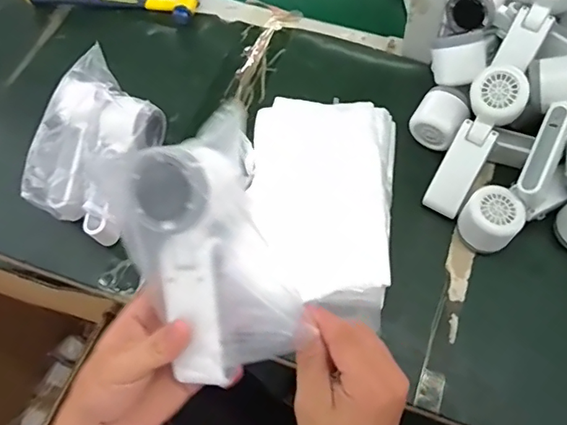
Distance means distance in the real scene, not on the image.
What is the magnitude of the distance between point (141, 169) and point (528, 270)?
15.61 inches

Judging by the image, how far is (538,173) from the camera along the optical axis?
46.0cm

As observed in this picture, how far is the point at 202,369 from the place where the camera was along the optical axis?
13.78 inches

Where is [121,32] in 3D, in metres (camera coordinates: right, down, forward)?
(-0.223, -0.250, 0.695)

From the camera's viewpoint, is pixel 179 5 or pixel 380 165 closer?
pixel 380 165

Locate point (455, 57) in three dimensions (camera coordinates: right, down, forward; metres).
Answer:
(0.193, -0.173, 0.525)

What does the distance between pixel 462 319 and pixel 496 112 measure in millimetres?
216

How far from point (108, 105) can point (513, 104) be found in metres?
0.436

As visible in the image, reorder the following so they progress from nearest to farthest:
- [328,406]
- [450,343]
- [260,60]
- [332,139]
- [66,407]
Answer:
1. [328,406]
2. [66,407]
3. [450,343]
4. [332,139]
5. [260,60]

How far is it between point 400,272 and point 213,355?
0.239m

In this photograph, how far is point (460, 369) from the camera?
459mm

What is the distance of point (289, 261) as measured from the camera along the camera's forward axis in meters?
0.485

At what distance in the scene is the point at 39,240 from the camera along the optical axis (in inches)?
22.62

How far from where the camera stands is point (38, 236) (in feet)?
1.893

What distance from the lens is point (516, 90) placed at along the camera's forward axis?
0.473 meters

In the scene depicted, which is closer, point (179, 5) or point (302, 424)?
point (302, 424)

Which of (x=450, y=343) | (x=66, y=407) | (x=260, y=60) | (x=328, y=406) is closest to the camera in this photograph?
(x=328, y=406)

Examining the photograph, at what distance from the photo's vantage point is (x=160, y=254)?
0.347 m

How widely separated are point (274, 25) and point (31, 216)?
1.278 feet

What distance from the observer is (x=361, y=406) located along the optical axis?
0.319 meters

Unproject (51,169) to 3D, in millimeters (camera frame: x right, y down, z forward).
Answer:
(-242, -46, 538)

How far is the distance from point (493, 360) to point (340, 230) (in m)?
0.196
